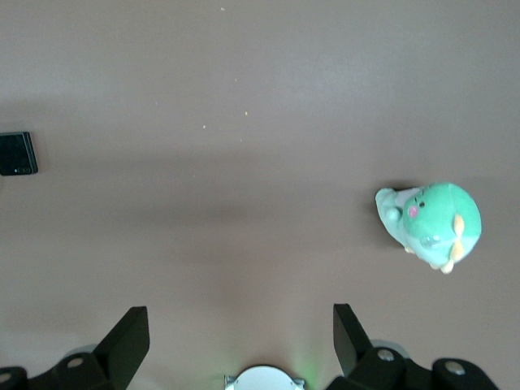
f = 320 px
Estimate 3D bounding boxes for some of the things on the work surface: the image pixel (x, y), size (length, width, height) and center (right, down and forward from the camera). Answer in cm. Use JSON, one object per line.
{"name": "teal plush toy", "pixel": [439, 223], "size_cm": [11.7, 9.7, 17.9], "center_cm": [26.3, 2.8, 51.4]}

